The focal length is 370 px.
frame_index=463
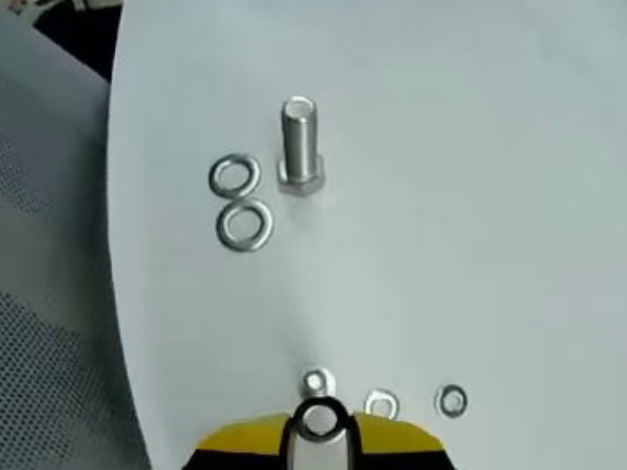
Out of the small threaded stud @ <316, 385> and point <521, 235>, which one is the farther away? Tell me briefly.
Point <521, 235>, by depth.
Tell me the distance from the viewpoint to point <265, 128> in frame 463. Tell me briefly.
Around 26.8 cm.
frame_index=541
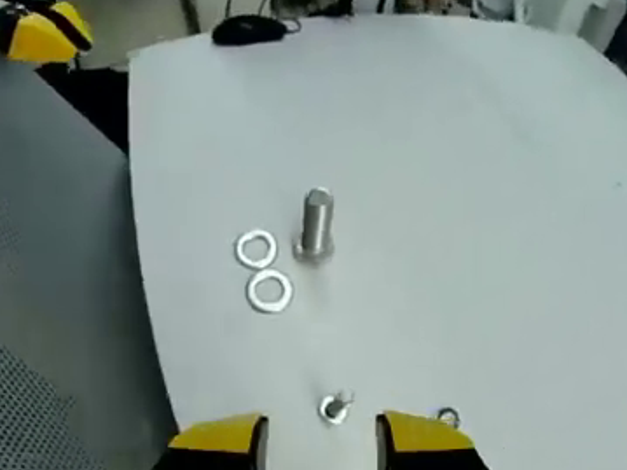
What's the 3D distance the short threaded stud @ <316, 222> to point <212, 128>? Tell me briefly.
Estimated: 20.3 cm.
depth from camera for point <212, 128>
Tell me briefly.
38.6 cm, roughly.
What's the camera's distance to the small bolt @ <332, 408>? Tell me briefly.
I'd say 22.5 cm.
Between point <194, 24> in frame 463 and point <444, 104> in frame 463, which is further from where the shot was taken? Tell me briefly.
It would be point <194, 24> in frame 463.
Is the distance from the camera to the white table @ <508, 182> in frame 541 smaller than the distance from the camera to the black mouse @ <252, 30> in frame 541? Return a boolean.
True
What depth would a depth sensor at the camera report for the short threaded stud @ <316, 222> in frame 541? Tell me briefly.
Its depth is about 25.7 cm.
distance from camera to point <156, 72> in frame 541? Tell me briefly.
About 45.6 cm.
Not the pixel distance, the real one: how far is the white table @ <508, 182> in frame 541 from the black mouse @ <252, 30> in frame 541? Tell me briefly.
41.5 cm
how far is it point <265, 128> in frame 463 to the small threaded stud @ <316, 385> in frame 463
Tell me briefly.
It comes to 18.3 cm.
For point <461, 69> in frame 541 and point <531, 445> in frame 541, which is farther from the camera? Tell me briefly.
Point <461, 69> in frame 541 lies farther out.
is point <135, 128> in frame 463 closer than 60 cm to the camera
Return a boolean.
True
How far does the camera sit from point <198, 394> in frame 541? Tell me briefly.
Roughly 23.3 cm.
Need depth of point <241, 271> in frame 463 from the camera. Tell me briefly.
22.1 cm.
